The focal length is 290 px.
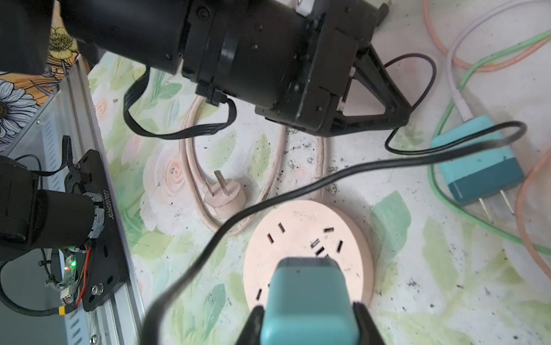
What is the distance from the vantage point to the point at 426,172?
208 millimetres

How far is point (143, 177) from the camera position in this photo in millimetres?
388

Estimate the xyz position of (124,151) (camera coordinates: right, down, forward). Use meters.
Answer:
(-0.204, -0.029, 0.423)

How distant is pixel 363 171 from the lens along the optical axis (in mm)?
231

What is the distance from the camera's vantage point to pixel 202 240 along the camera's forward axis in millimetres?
313

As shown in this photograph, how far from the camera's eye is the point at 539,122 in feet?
0.569

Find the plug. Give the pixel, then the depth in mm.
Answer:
(306,311), 78 mm

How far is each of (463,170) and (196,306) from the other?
26.4 centimetres

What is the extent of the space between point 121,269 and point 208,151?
16.4 cm

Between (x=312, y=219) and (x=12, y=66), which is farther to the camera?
(x=312, y=219)

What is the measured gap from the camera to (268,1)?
0.481 ft

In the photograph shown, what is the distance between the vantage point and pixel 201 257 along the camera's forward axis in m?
0.299

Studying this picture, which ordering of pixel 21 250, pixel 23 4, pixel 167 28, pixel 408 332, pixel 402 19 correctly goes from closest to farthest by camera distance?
pixel 23 4 → pixel 167 28 → pixel 408 332 → pixel 402 19 → pixel 21 250

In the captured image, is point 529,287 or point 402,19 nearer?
point 529,287

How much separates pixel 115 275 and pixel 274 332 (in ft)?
1.132

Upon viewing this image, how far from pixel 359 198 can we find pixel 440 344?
0.106m

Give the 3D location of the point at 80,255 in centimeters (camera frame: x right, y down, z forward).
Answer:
(-23.9, 9.6, 39.8)

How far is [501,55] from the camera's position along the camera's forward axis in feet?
0.629
